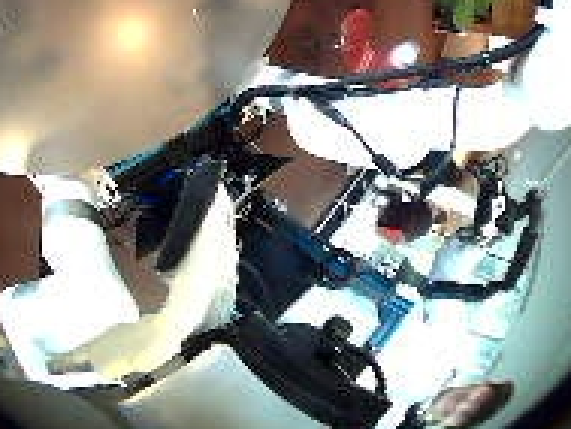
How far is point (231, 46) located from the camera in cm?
32.2

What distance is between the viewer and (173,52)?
0.26 m

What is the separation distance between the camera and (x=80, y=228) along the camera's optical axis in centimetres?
25.9

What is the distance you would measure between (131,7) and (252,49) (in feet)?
0.80

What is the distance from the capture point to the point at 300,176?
2.40 m

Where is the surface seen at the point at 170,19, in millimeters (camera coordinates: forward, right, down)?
(223, -176, -264)

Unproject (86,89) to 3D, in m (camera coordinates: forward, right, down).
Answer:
(0.217, -0.280, -0.134)

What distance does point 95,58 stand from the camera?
0.20 metres

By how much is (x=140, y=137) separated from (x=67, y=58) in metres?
0.17

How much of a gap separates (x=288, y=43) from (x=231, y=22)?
126.9cm

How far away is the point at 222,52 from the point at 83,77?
238mm

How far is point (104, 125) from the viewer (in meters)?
0.27

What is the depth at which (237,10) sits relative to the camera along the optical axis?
0.28 metres

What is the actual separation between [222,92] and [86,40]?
25.4cm

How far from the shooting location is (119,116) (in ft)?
0.91

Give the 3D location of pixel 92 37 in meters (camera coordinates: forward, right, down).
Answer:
(0.173, -0.262, -0.191)

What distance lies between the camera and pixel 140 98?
28.1 cm
